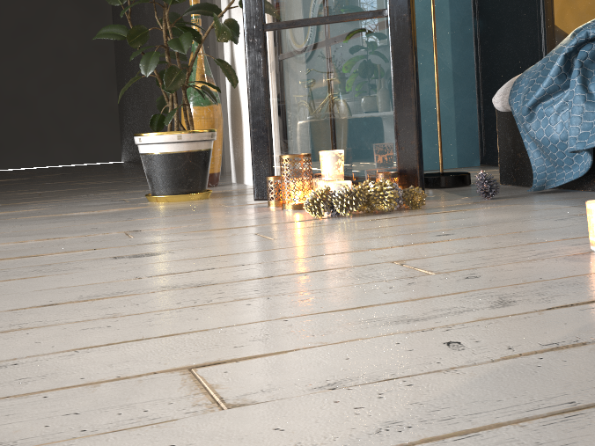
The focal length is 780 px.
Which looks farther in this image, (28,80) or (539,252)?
(28,80)

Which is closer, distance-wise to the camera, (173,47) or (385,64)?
(385,64)

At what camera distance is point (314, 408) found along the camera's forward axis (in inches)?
30.5

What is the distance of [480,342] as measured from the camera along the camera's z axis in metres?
0.97

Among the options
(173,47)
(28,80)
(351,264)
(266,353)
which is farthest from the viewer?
(28,80)

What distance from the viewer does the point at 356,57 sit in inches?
108

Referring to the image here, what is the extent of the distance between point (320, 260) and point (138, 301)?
0.43 metres

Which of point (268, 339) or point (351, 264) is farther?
point (351, 264)

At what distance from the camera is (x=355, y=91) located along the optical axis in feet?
9.03

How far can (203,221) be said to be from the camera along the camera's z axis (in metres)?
2.47

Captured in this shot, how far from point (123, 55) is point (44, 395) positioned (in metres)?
8.39

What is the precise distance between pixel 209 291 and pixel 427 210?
1.18 meters

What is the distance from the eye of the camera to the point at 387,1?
265cm

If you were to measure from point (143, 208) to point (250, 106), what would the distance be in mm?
588

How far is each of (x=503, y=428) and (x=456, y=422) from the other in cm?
4

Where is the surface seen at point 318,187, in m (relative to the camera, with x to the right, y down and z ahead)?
(0.07, -0.12, 2.56)

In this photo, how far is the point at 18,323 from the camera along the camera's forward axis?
121 centimetres

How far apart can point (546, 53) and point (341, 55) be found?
1502 millimetres

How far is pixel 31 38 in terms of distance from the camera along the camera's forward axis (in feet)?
29.7

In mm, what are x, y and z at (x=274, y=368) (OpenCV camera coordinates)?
(-27, 167, 917)

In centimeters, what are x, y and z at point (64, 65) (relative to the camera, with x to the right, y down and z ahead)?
(-282, -190, 923)

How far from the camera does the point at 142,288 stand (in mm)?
1425

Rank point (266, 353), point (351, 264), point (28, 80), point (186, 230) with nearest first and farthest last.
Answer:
point (266, 353) → point (351, 264) → point (186, 230) → point (28, 80)
